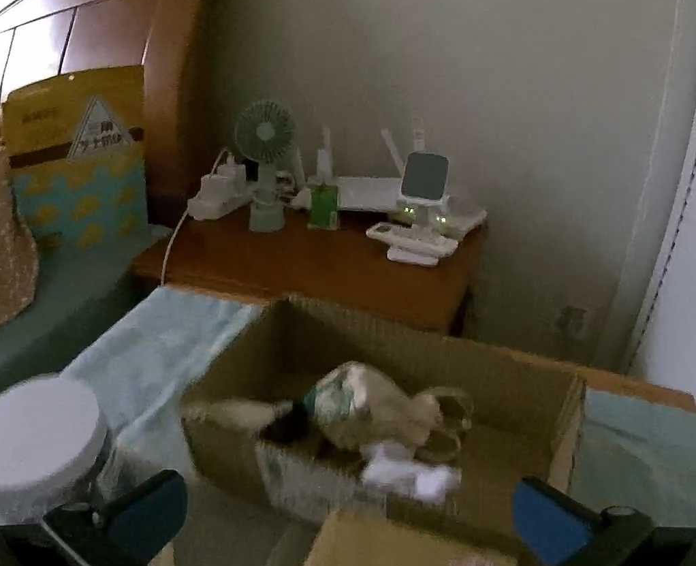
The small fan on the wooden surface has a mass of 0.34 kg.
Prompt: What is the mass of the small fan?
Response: The small fan has a mass of 0.34 kg.

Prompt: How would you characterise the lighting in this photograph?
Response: Dim indoor lighting

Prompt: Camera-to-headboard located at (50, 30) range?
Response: approx. 92.0 centimeters

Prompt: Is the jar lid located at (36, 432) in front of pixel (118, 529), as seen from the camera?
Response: no

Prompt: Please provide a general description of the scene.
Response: The photograph shows an indoor area with a cardboard box holding a pale bundled object and a crumpled white item, beside a container with a white lid. Behind it, a brown wooden surface holds a small fan, a power strip and other electronic devices against a plain wall. A yellow and blue patterned bag stands at the left, and two dark gripper fingers are visible along the bottom edge.

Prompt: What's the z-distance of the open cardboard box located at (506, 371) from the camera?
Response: approx. 32.3 centimeters

